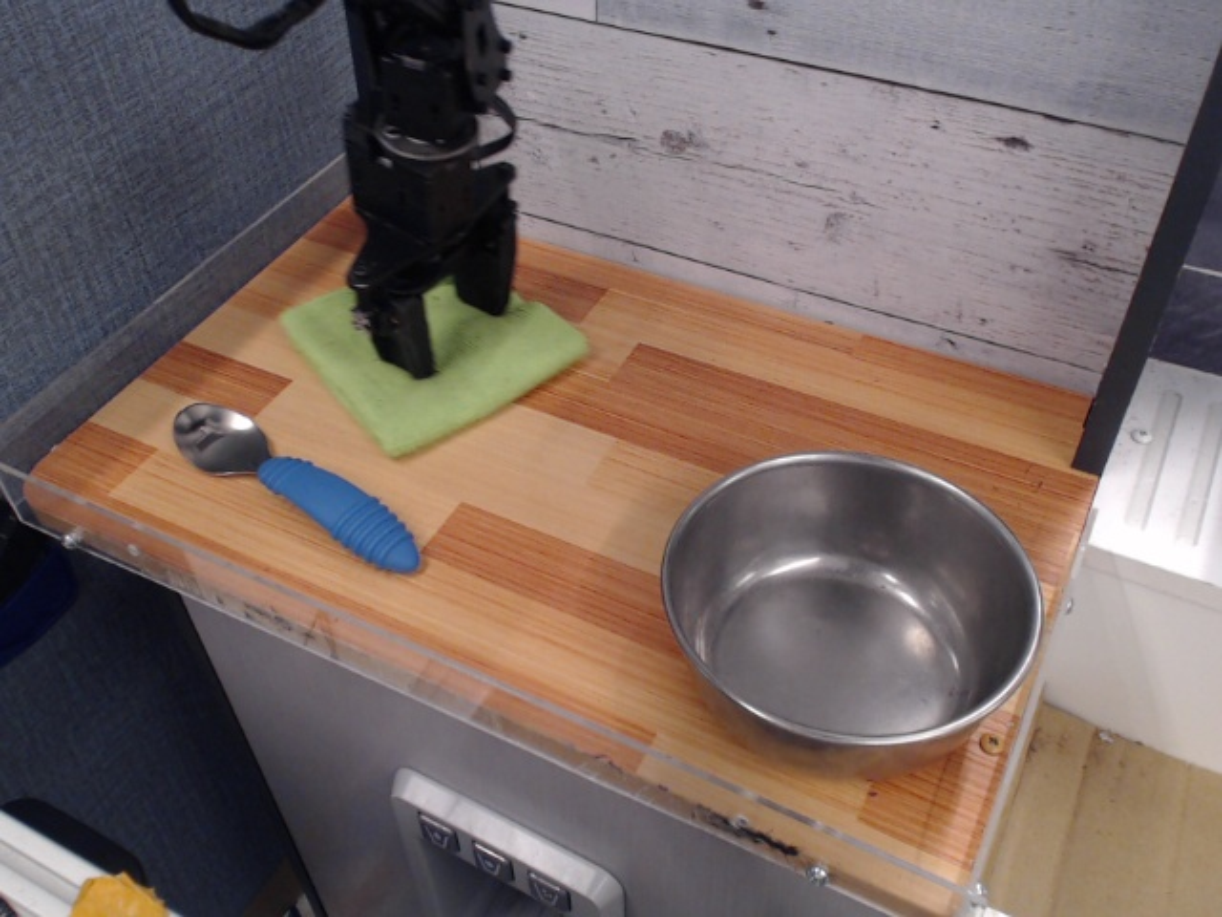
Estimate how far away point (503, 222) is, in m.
0.519
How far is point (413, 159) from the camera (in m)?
0.450
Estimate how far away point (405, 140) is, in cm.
45.1
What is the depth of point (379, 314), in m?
0.479
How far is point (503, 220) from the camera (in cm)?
51.9
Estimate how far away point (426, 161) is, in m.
0.450
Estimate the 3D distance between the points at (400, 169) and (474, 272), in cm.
8.6
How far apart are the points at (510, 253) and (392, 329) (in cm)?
7.6
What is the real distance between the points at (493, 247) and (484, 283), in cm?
2.4
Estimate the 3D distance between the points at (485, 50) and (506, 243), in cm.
10.5
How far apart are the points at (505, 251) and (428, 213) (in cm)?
6.3
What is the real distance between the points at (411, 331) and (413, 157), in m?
0.075
